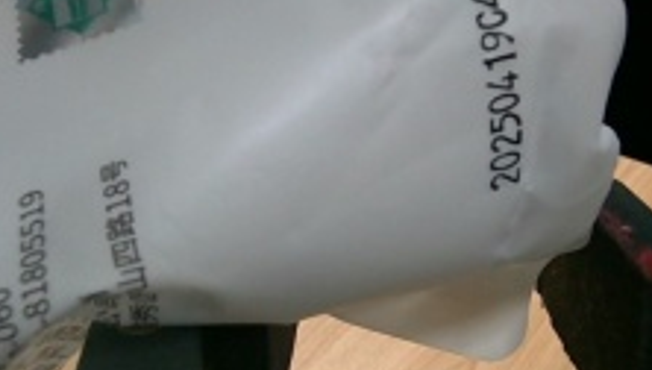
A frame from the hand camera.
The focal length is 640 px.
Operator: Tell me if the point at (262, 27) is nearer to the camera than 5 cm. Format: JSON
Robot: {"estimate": false}
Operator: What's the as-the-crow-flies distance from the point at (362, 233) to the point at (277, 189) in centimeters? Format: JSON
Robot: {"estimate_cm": 1.0}
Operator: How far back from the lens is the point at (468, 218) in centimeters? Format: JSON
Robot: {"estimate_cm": 6.6}
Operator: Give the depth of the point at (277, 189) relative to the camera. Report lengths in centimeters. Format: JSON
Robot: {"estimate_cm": 6.2}
